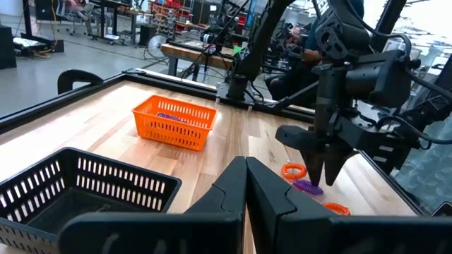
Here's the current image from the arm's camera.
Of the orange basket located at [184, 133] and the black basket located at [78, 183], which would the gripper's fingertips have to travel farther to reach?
The orange basket.
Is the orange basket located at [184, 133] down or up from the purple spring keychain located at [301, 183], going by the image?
Up.
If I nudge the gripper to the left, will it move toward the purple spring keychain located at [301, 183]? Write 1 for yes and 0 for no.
0
